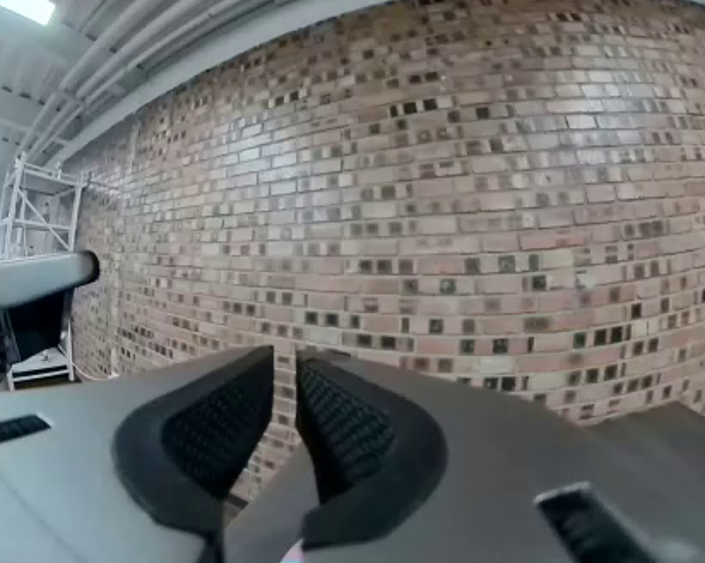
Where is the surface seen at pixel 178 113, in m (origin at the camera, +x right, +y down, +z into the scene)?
(-0.996, -0.969, 1.066)

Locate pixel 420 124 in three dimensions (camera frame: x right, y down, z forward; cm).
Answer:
(25.7, -51.9, 79.1)

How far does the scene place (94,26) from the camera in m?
0.668

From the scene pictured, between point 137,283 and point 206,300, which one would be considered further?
point 137,283

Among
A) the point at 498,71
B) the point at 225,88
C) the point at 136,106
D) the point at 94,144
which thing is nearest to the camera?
the point at 498,71

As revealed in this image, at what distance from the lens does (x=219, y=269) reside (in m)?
1.017

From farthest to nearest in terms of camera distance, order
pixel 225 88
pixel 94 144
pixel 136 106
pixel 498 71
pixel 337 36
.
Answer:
pixel 94 144, pixel 136 106, pixel 225 88, pixel 337 36, pixel 498 71

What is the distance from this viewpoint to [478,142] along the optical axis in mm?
755

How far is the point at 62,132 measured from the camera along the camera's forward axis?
4.904 feet

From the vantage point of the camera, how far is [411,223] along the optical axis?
2.713ft

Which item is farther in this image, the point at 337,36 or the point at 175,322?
the point at 175,322

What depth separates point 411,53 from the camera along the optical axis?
0.768 m

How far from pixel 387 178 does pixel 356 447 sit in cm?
85.4

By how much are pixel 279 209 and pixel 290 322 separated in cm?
43.3

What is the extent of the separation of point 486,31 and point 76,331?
3.325 m

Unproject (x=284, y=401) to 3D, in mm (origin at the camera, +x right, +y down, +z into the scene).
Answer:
(-239, 471, 969)

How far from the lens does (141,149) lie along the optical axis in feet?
3.820

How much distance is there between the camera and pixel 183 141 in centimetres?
105.7

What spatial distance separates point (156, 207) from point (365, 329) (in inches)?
50.03

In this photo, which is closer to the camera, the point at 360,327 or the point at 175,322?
the point at 360,327

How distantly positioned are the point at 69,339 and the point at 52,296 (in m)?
2.667

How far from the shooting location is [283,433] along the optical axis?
0.980m

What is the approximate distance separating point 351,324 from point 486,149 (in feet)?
2.354
